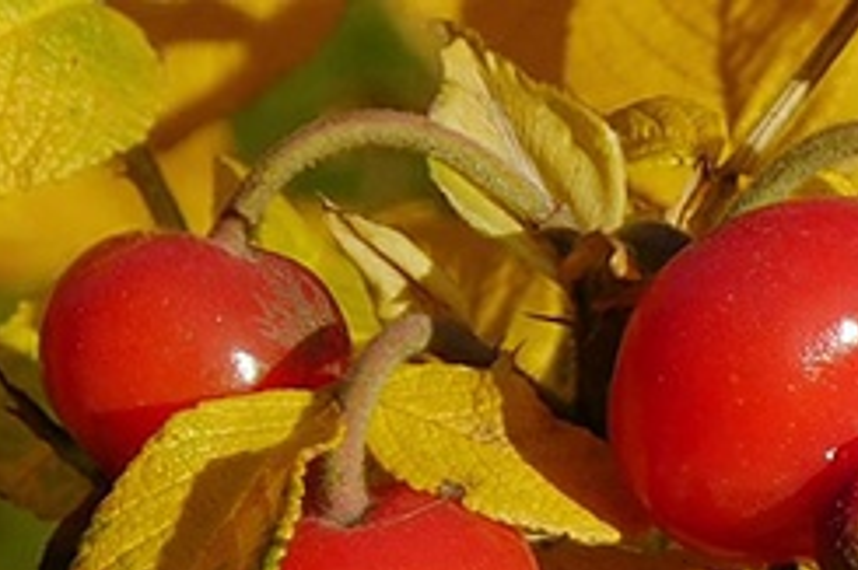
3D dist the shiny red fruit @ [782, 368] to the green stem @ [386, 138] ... 3 cm
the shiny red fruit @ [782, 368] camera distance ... 28 cm
